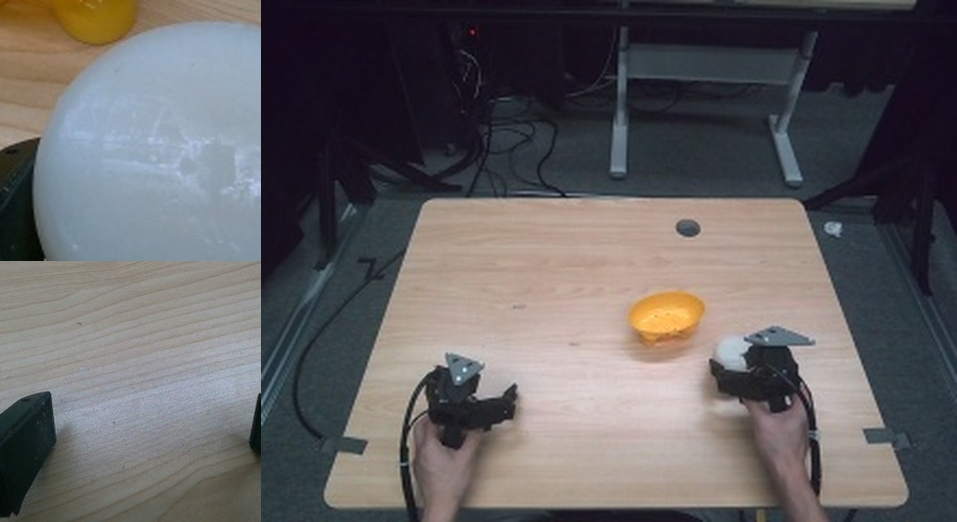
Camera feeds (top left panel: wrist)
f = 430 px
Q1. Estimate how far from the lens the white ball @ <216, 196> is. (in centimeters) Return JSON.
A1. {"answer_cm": 6.5}

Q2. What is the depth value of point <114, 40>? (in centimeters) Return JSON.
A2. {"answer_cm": 16.2}

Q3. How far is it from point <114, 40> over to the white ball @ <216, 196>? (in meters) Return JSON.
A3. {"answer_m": 0.107}

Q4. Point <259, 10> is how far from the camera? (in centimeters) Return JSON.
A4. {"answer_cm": 16.5}

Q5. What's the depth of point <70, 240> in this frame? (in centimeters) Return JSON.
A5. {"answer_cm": 7.0}

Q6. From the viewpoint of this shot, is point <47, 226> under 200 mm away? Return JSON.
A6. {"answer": true}

